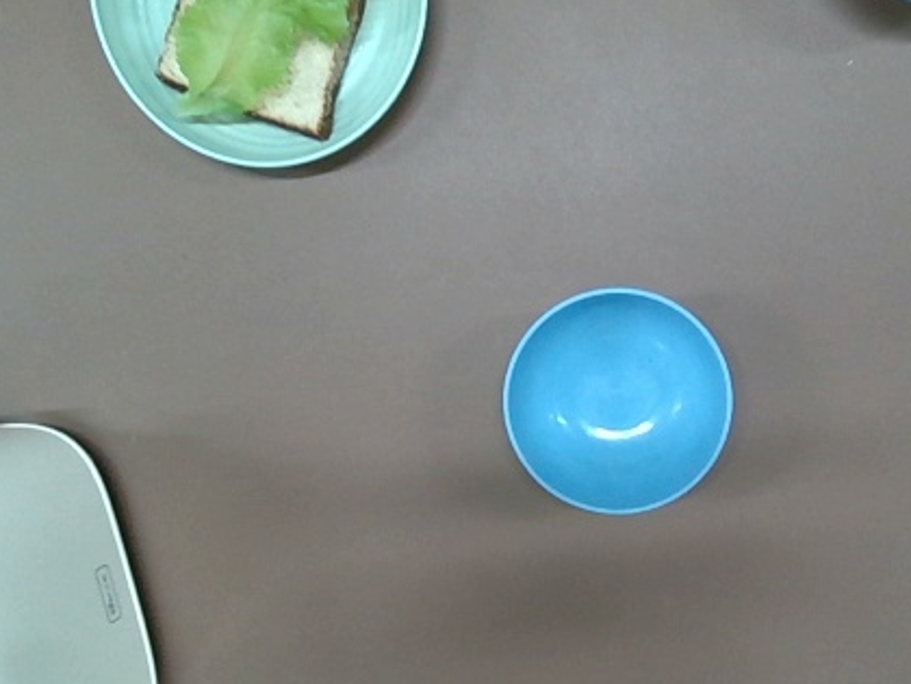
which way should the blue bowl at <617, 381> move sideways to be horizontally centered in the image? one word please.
Left.
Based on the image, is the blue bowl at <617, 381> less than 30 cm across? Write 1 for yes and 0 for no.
1
